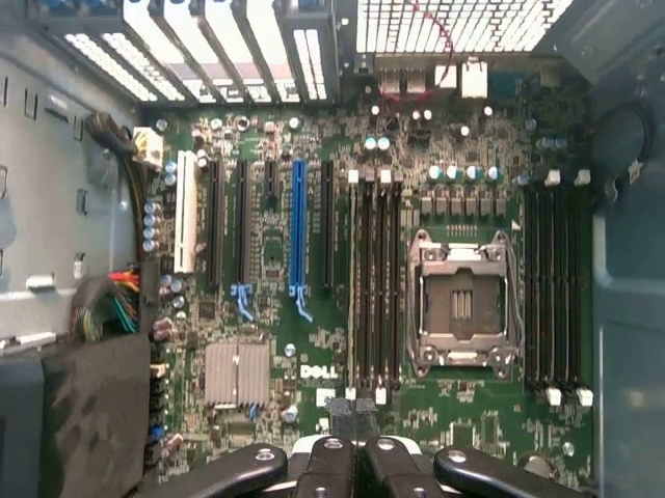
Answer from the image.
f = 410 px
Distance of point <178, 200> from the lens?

That's 29 centimeters.

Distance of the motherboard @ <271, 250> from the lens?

That's 30 centimeters.

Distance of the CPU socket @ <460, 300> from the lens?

That's 29 centimeters.

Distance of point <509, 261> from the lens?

That's 29 centimeters.

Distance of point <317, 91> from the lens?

That's 28 centimeters.

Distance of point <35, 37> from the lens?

That's 21 centimeters.

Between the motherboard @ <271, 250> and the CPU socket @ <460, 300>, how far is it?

Around 14 centimeters, point to point.

